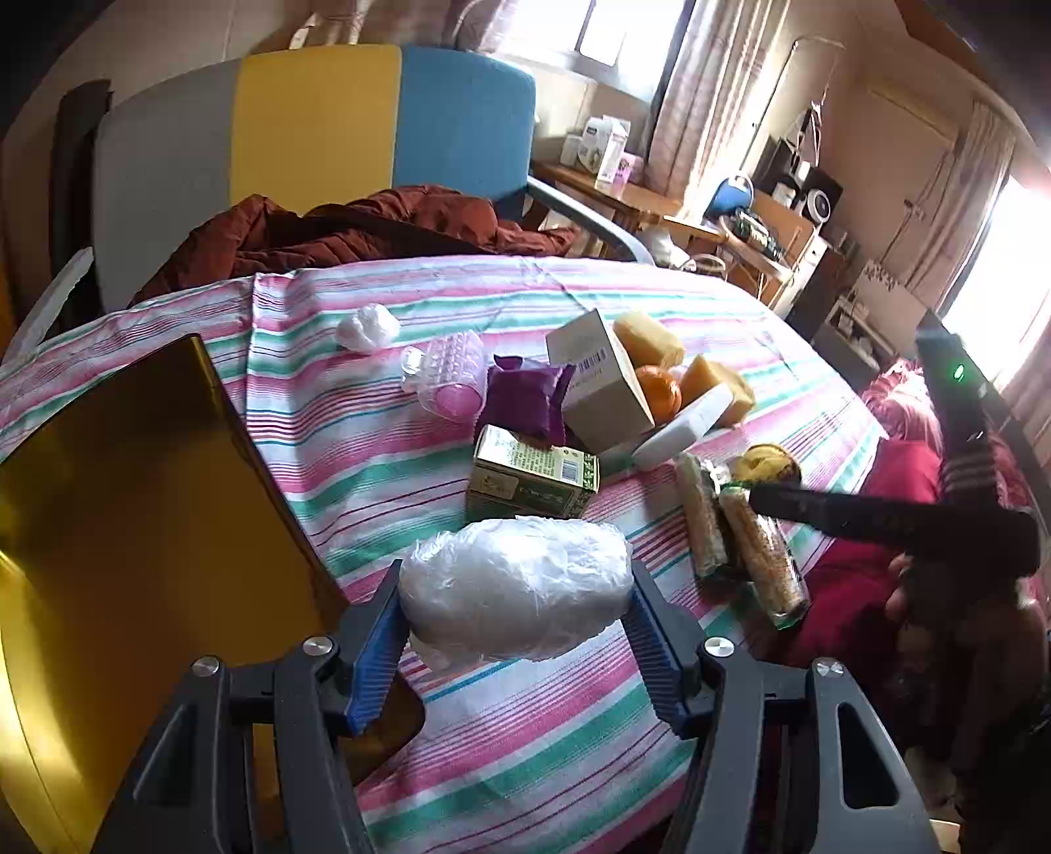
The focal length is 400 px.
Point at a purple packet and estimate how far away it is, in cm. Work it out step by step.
Position in the image: (527, 389)
Endpoints: (486, 396), (561, 405)
Size in the image = √((561 - 486)² + (405 - 396)²) = 76 px
Actual size ≈ 4.7 cm
Distance = focal length · actual size / size in the image = 400 · 4.7 / 76 = 24.7 cm
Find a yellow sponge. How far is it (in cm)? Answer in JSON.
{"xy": [702, 375], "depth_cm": 32.1}
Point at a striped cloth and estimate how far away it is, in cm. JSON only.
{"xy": [556, 754], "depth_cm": 14.8}
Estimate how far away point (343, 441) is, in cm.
23.4
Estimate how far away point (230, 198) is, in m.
0.553
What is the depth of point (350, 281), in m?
0.360
